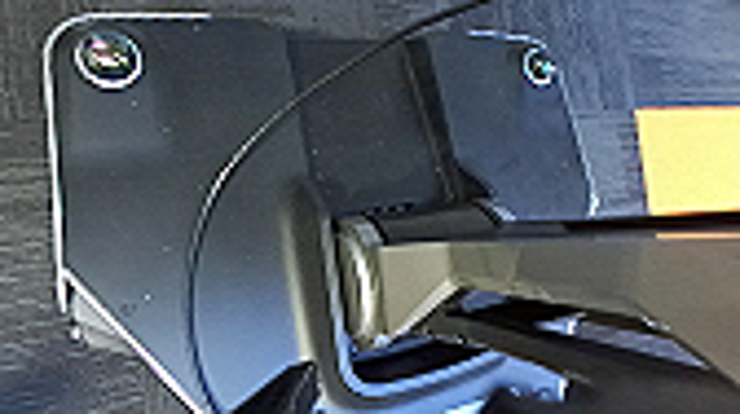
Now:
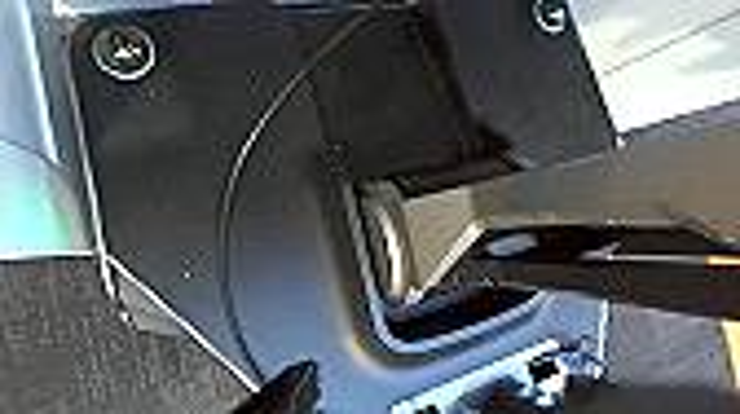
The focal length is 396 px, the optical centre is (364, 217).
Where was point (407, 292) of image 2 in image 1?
[376, 336]
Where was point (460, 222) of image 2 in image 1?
[435, 276]
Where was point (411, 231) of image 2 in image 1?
[386, 276]
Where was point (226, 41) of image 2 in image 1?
[218, 59]
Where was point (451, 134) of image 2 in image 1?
[434, 174]
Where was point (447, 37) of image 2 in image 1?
[439, 79]
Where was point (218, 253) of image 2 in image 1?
[184, 276]
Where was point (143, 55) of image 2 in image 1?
[129, 63]
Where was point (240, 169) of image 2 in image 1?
[217, 191]
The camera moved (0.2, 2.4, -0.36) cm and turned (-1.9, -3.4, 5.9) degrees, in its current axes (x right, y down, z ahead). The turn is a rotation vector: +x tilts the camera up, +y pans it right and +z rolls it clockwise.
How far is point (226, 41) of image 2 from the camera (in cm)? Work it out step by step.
In image 1: (218, 59)
Lens distortion: small
Without the rotation = (218, 59) rotated by (1.9, 3.4, -5.9) degrees = (227, 62)
Shift in y = 62 - 41 = 21 px
Pixels from centre = 62 - 217 = -155 px
Depth = (focal length · move down - pixels from centre · move ahead) / shift = (396 · 2.4 - (-155) · (-0.36)) / 21 = (950.4 - 55.8) / 21 = 894.6 / 21 = 42.6 cm
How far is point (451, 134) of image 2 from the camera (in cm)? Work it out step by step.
In image 1: (434, 174)
Lens distortion: small
Without the rotation = (434, 174) rotated by (1.9, 3.4, -5.9) degrees = (453, 152)
Shift in y = 152 - 134 = 18 px
Pixels from centre = 152 - 217 = -65 px
Depth = (focal length · move down - pixels from centre · move ahead) / shift = (396 · 2.4 - (-65) · (-0.36)) / 18 = (950.4 - 23.4) / 18 = 927 / 18 = 51.5 cm
